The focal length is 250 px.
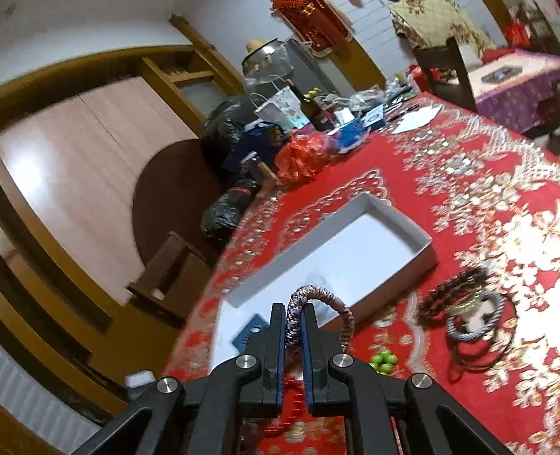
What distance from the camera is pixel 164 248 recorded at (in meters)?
1.104

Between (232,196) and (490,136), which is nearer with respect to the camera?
(490,136)

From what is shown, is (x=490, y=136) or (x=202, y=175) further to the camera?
(x=202, y=175)

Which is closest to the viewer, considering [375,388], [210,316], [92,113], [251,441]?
[375,388]

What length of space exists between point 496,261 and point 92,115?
6.329ft

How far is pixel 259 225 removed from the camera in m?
0.828

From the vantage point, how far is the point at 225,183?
173.3 cm

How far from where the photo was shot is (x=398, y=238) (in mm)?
328

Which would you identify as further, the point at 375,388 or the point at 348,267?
the point at 348,267

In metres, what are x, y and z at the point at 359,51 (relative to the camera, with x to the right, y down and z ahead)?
(0.824, -1.907, 2.155)

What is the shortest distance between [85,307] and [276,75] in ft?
6.649

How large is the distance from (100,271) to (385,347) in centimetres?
119.7

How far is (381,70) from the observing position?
223.5 cm

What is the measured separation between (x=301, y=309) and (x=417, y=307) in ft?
0.590

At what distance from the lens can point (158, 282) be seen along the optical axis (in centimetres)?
99.8

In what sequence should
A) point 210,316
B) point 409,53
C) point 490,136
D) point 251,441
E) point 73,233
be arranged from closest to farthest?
point 251,441
point 490,136
point 210,316
point 73,233
point 409,53

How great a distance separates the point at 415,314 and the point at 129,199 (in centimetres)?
142.8

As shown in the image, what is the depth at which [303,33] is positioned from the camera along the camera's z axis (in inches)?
83.92

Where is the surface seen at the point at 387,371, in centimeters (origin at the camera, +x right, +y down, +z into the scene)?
(9.3, 12.3, 18.0)

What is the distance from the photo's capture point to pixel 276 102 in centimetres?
112.8

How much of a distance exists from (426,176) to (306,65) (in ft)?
6.038

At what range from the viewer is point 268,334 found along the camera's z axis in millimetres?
93

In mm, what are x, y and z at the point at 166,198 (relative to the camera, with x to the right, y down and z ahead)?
(-663, -177, 1382)
